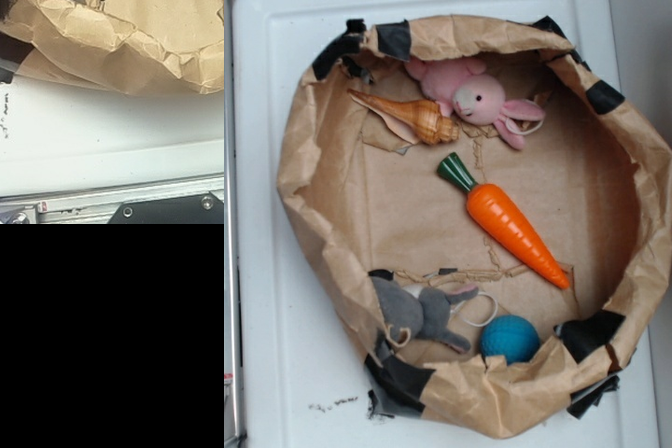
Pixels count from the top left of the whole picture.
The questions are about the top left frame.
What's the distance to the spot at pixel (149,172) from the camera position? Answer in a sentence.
The range from the camera to the spot at pixel (149,172) is 289 mm.

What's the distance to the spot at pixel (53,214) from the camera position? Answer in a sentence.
The range from the camera to the spot at pixel (53,214) is 294 mm.

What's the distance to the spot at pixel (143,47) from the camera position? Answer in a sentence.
The range from the camera to the spot at pixel (143,47) is 185 mm.

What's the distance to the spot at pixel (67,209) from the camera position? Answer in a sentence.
The range from the camera to the spot at pixel (67,209) is 294 mm.

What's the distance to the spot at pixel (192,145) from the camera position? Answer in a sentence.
The range from the camera to the spot at pixel (192,145) is 288 mm.

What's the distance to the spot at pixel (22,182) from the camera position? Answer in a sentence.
The range from the camera to the spot at pixel (22,182) is 295 mm.

